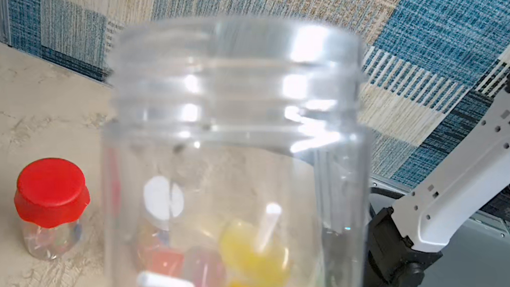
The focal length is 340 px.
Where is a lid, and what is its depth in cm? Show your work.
Pixel: (52, 198)
Opposite edges: (41, 159), (59, 225)
Apparent size = √((59 − 41)² + (225 − 159)²) = 68 px
Real size ≈ 7.0 cm
Depth = focal length × real size ÷ apparent size = 340 × 7.0 ÷ 68 = 35.0 cm
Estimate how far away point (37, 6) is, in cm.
65.0
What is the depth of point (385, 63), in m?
0.619
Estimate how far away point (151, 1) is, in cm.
60.8
